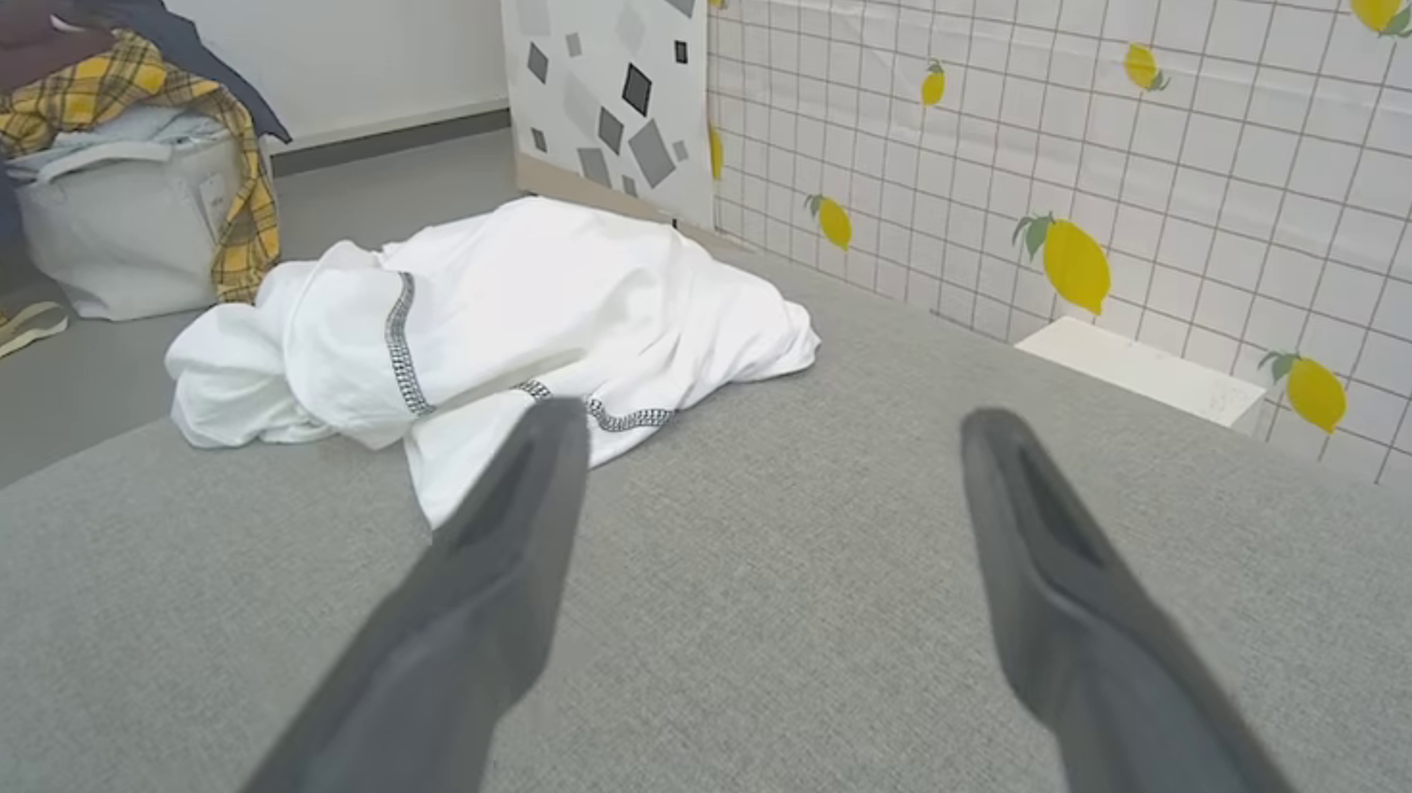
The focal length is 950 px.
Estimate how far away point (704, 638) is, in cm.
32.1
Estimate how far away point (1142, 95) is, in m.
0.907
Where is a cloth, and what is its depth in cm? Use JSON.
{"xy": [548, 300], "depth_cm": 43.0}
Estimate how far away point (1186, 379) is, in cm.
92.5
